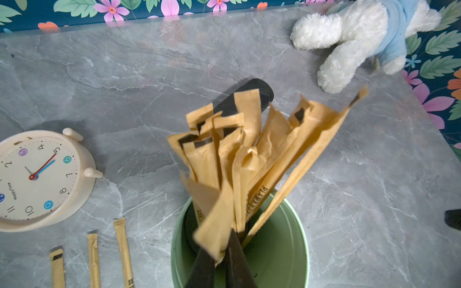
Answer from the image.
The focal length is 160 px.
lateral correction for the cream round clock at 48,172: left
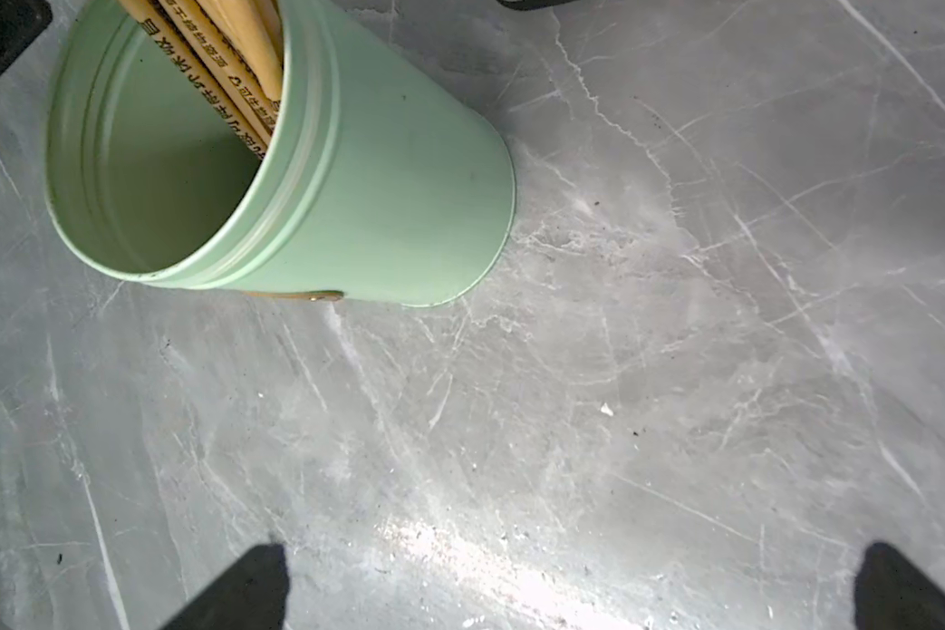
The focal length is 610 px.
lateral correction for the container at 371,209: left
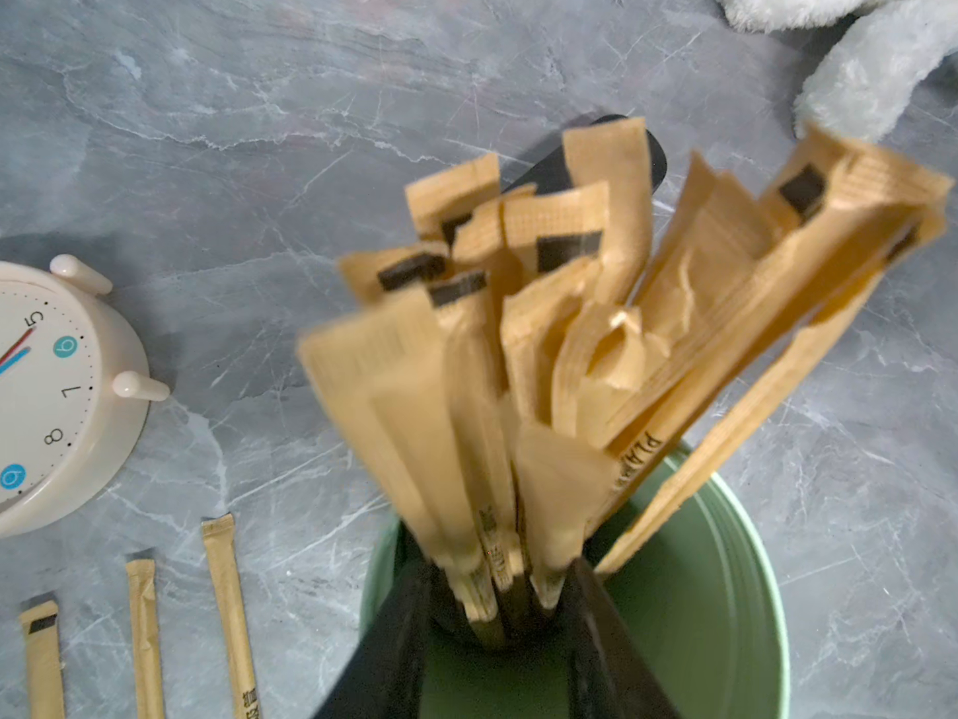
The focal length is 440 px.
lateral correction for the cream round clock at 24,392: left
